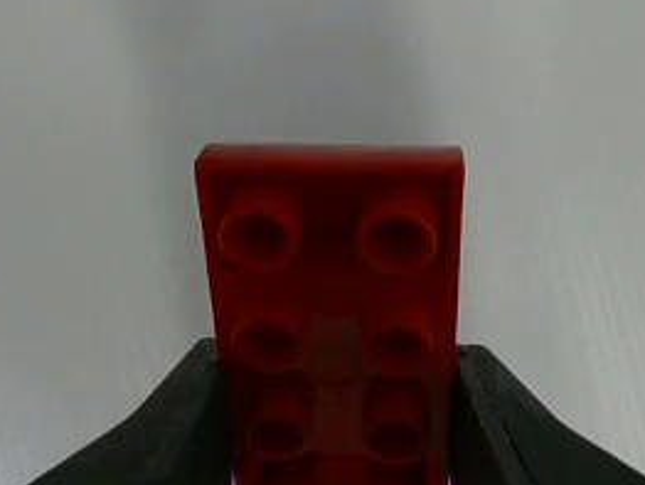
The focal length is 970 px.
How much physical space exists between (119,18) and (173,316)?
0.333ft

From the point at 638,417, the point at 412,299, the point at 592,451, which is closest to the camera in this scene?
the point at 592,451

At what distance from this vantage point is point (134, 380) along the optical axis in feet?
1.066

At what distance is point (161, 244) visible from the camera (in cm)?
32.5

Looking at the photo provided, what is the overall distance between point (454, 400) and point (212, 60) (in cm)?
21.9

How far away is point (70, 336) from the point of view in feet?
1.069

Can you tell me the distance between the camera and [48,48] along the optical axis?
328mm

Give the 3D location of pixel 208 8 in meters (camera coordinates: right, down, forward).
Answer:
(-0.038, -0.079, 0.325)

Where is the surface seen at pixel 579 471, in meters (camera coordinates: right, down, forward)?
(0.025, 0.022, 0.092)

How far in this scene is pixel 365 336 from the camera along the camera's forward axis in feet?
0.398

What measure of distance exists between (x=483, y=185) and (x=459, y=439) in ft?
0.658

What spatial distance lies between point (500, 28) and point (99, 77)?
13.5cm

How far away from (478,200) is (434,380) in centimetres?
19.9

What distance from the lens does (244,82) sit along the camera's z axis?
325mm

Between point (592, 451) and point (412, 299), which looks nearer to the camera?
point (592, 451)

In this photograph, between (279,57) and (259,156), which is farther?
(279,57)

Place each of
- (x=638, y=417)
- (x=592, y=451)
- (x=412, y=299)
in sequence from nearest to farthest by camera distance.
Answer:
(x=592, y=451) → (x=412, y=299) → (x=638, y=417)

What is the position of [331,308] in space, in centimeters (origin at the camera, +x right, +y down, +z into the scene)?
(0.1, 0.8, 12.2)

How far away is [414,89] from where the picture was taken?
0.322 m

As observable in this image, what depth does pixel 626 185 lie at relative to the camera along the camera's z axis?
1.048 ft

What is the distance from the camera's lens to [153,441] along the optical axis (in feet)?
0.335

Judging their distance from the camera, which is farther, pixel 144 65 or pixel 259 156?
pixel 144 65

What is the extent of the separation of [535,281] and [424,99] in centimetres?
7.1
